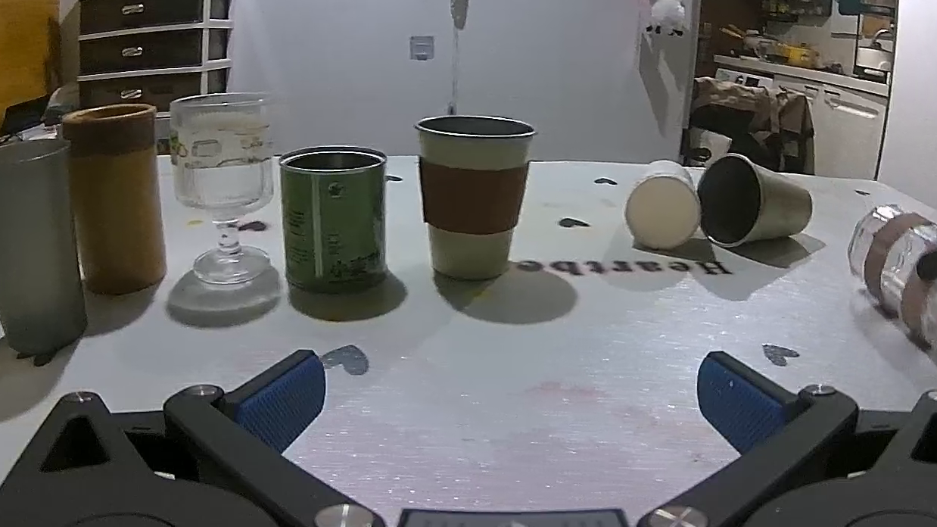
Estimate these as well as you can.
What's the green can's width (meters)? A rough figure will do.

0.07

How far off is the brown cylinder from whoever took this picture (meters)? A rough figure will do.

0.31

